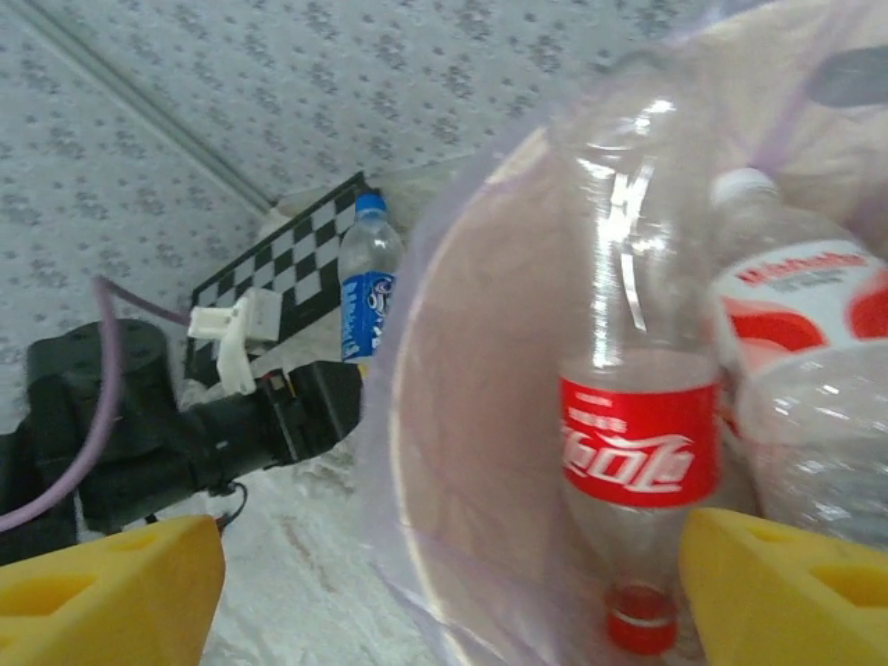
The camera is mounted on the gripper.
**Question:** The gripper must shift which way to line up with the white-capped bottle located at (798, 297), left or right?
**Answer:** Easy: right.

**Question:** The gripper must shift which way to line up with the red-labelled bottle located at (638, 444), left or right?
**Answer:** Easy: right.

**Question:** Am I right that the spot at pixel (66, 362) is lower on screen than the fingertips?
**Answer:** No.

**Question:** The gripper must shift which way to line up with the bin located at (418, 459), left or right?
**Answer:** Easy: left.

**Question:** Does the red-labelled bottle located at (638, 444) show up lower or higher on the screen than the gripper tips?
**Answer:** The red-labelled bottle located at (638, 444) is higher in the frame.

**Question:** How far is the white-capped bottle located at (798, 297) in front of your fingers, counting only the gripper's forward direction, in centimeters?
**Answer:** Estimated 10.3 cm.

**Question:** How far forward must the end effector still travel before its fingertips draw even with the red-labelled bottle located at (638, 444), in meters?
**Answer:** I'd say 0.090 m.

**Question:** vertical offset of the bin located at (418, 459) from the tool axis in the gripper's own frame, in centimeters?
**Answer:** For the arm to point straight at the bin located at (418, 459), its up/down shift in the end effector's frame is 5.4 cm down.

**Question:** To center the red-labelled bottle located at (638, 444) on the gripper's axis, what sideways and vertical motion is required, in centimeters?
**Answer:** It's 6.9 cm to the right and 4.8 cm down in the gripper's frame.

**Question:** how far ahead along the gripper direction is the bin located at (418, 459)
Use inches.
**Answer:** Estimated 3.5 in.

